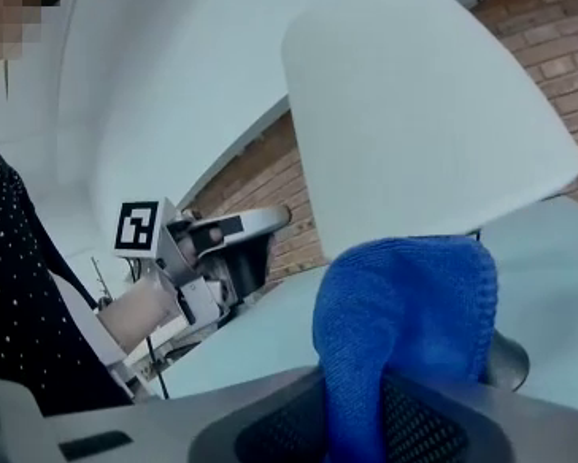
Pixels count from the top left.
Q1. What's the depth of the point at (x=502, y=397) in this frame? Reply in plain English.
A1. Estimated at 4.6 cm.

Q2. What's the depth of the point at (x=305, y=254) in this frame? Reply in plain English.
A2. Estimated at 120.3 cm.

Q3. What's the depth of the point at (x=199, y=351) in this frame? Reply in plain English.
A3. Estimated at 83.2 cm.

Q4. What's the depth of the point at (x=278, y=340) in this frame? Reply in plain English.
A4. Estimated at 60.3 cm.

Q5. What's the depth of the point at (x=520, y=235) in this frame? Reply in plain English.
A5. Estimated at 40.7 cm.

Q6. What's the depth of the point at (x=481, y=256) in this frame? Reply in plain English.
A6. Estimated at 7.7 cm.

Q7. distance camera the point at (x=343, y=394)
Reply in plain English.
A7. Its depth is about 8.6 cm.

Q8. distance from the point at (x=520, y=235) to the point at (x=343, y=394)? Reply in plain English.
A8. approx 62.3 cm

